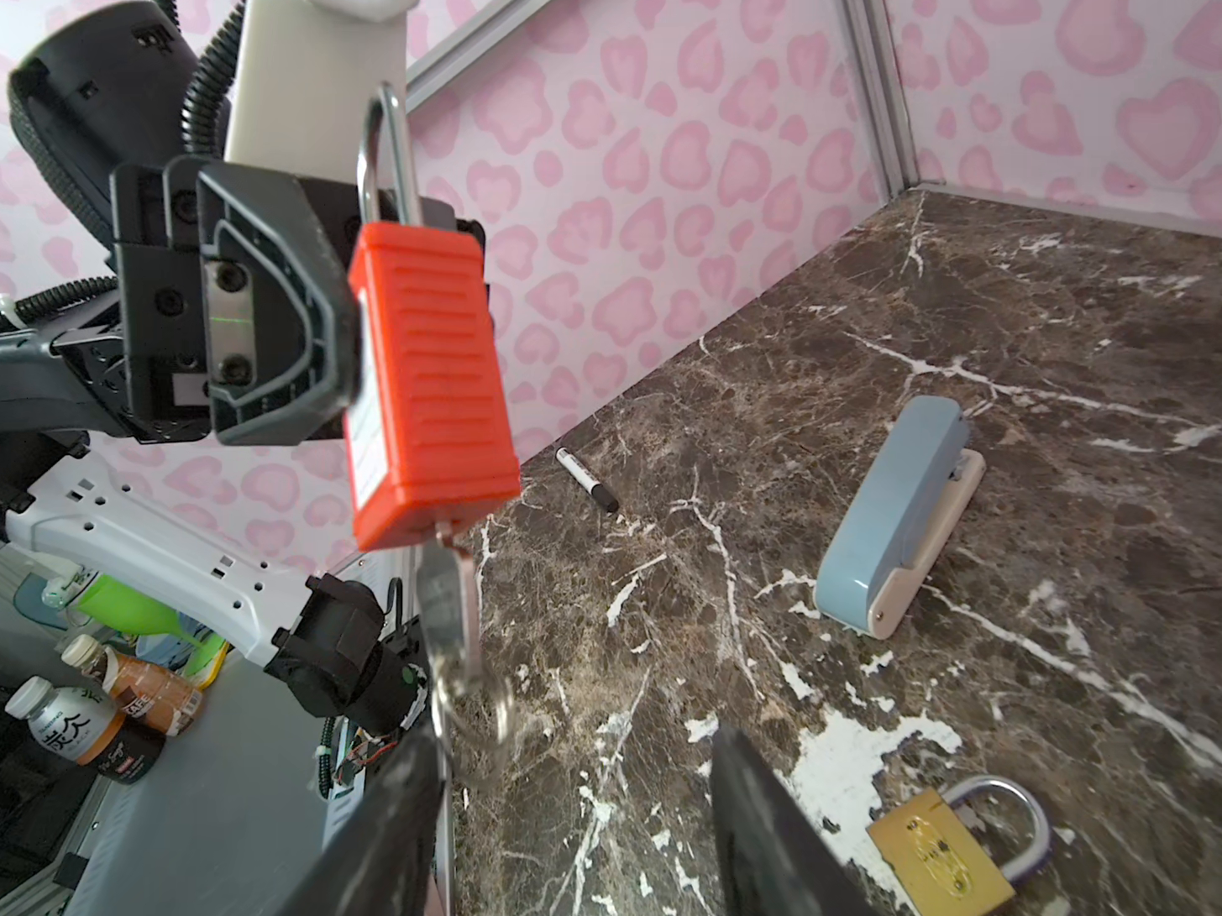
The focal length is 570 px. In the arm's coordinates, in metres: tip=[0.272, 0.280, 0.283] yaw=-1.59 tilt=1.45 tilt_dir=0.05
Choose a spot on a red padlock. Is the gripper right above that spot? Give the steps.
Red padlock: pixel (425, 420)
Where the gripper would land: below the image
Gap right in the image ≈ 0.008 m
Gap up in the image ≈ 0.023 m
Image right, in the arm's axes = (cos(yaw), sin(yaw)) = (cos(-1.59), sin(-1.59)) = (-0.019, -1.000)
Image up, in the arm's axes = (-sin(yaw), cos(yaw)) = (1.000, -0.019)
Move = gap right · image right + gap up · image up = 0.008 · (-0.019, -1.000) + 0.023 · (1.000, -0.019) = (0.023, -0.008) m
Target = tip + move = (0.272, 0.280) + (0.023, -0.008) = (0.295, 0.272) m
Length of the move = √(0.023² + (-0.008)²) = 0.024 m
Lined up (within 0.02 m)? 0.024 ≥ 0.02, so no
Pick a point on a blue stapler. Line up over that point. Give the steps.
Blue stapler: pixel (923, 475)
Where the gripper would land: below the image
Gap right in the image ≈ 0.129 m
Gap up in the image ≈ 0.222 m
Image right, in the arm's axes = (cos(yaw), sin(yaw)) = (cos(-1.59), sin(-1.59)) = (-0.019, -1.000)
Image up, in the arm's axes = (-sin(yaw), cos(yaw)) = (1.000, -0.019)
Move = gap right · image right + gap up · image up = 0.129 · (-0.019, -1.000) + 0.222 · (1.000, -0.019) = (0.220, -0.133) m
Target = tip + move = (0.272, 0.280) + (0.220, -0.133) = (0.492, 0.147) m
Length of the move = √(0.220² + (-0.133)²) = 0.257 m
Already lined up (within 0.02 m)? 0.257 ≥ 0.02, so no
